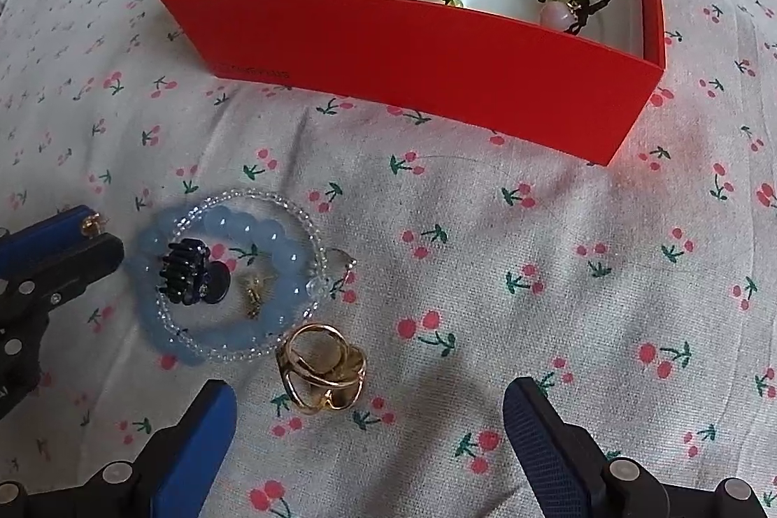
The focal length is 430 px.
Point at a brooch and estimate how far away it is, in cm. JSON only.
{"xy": [320, 367], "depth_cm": 13.4}
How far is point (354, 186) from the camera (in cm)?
14.9
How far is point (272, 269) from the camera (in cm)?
14.8
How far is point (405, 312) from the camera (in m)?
0.134
